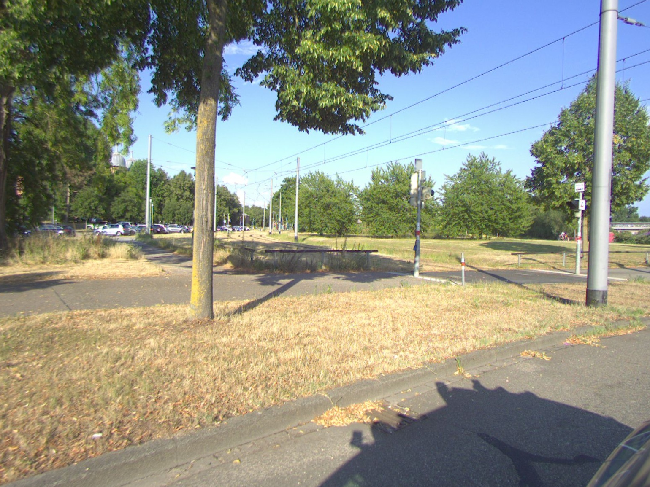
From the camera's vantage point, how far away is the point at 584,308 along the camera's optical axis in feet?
26.1

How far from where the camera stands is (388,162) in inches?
2148

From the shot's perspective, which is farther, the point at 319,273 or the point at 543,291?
the point at 319,273

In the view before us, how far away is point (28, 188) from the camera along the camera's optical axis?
16731mm

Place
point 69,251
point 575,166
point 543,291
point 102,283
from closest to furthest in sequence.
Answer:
point 102,283
point 543,291
point 69,251
point 575,166

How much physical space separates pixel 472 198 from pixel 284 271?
38092mm

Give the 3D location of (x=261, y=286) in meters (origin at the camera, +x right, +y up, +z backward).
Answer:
(-1.56, -1.00, -10.18)

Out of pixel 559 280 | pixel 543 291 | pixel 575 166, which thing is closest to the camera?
pixel 543 291

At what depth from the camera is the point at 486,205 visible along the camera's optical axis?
46.4m

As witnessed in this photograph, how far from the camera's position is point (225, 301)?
776 centimetres

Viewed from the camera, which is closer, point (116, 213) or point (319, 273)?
point (319, 273)

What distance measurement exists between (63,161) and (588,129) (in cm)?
2492

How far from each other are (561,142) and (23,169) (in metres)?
25.9

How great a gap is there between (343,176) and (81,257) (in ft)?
152

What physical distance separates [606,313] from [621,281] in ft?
28.9

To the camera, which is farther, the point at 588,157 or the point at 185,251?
the point at 588,157

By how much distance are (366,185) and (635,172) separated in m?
33.4

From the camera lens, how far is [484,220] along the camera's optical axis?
4763 centimetres

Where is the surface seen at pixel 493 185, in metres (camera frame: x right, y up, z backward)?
(18.48, 6.14, -47.49)

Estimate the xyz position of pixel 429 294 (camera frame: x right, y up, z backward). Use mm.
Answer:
(2255, -1073, -9260)

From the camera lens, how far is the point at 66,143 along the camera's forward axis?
58.5 ft

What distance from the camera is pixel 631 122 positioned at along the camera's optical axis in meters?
23.7

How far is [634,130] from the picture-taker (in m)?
21.4
